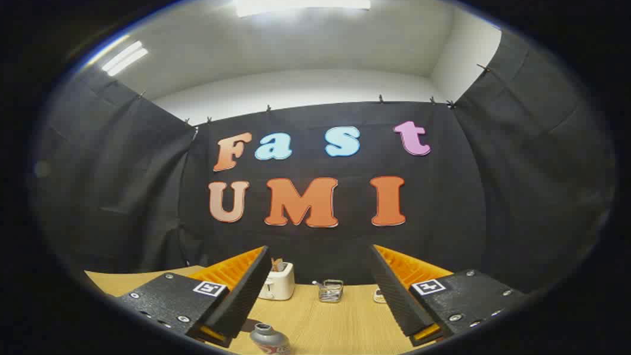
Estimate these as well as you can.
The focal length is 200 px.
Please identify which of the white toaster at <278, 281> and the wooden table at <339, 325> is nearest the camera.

The wooden table.

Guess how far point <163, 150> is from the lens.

1.048 m.

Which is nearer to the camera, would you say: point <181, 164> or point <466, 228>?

Point <466, 228>.

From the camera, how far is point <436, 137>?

1.035 m.

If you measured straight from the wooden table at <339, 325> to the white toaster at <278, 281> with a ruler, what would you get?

0.334 m.

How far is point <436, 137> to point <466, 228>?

0.661 m.

